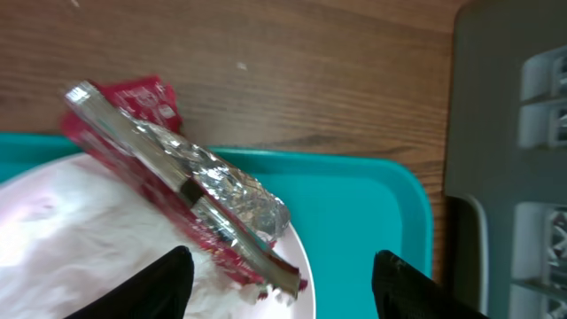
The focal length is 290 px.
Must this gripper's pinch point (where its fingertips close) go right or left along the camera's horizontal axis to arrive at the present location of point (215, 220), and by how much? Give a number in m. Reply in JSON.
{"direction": "left", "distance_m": 0.028}

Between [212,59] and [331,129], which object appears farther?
[331,129]

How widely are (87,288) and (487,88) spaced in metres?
0.291

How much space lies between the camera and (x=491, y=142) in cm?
20.9

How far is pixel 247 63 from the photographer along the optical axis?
18.6 centimetres

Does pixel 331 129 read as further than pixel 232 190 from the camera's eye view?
Yes

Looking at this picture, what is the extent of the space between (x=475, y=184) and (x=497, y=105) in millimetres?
60

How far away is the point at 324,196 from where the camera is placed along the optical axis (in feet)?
0.648

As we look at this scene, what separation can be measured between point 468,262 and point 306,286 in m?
0.135

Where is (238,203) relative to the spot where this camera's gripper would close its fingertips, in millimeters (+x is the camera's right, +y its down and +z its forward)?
(-20, -14, 37)

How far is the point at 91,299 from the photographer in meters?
0.148

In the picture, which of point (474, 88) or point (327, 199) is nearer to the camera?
point (327, 199)

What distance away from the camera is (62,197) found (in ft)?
0.465

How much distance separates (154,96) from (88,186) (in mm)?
59

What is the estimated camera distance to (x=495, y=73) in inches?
8.32

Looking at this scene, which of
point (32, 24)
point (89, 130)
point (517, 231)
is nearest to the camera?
point (89, 130)

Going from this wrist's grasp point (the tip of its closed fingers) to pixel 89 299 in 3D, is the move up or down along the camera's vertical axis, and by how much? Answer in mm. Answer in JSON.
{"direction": "down", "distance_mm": 39}

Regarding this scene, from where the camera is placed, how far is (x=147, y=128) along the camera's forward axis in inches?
4.82

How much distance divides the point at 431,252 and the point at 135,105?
213 mm

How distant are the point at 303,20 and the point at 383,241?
168mm

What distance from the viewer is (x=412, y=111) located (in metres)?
0.229

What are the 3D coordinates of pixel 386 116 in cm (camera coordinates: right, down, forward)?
(7.9, -3.4, 22.0)

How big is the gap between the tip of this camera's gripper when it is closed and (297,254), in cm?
7.5

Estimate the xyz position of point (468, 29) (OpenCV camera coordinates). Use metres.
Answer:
(0.152, -0.108, 0.236)

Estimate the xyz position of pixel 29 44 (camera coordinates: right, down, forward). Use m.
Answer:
(-0.132, -0.060, 0.148)

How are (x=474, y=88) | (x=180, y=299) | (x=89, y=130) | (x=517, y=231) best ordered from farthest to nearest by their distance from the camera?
(x=474, y=88), (x=517, y=231), (x=89, y=130), (x=180, y=299)

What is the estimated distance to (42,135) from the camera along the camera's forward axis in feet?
0.450
